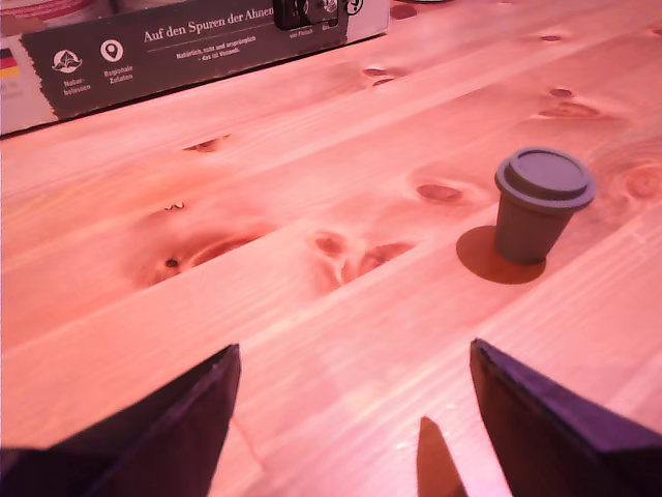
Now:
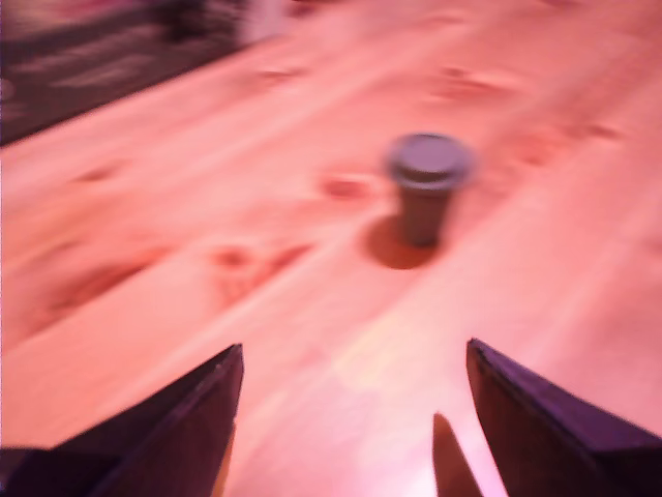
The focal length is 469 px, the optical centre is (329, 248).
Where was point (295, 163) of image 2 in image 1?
[395, 161]
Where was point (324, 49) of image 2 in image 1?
[426, 52]
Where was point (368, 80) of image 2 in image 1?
[470, 89]
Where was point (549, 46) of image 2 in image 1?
[659, 80]
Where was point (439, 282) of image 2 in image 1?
[540, 300]
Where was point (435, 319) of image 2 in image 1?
[537, 337]
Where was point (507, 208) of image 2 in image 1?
[613, 238]
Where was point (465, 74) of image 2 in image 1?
[570, 95]
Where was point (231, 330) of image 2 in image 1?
[329, 315]
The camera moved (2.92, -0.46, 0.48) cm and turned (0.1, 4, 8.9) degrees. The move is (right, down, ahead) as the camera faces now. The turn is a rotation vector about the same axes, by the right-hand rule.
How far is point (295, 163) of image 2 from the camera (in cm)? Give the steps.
Same point in image 1: (395, 161)
Lens distortion: small
Corrected for the turn = (395, 161) rotated by (-0.1, -4, -8.9) degrees = (348, 156)
Shift in x = 348 - 295 = 53 px
Pixels from centre = 348 - 329 = 19 px
Depth = (focal length * move right - pixels from centre * move ahead) / shift = (469 * 2.92 - 19 * 0.48) / 53 = (1369.48 - 9.12) / 53 = 1360.36 / 53 = 25.7 cm
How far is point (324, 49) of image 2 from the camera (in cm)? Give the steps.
Same point in image 1: (426, 52)
Lens distortion: small
Corrected for the turn = (426, 52) rotated by (-0.1, -4, -8.9) degrees = (361, 45)
Shift in x = 361 - 324 = 37 px
Pixels from centre = 361 - 329 = 32 px
Depth = (focal length * move right - pixels from centre * move ahead) / shift = (469 * 2.92 - 32 * 0.48) / 37 = (1369.48 - 15.36) / 37 = 1354.12 / 37 = 36.6 cm
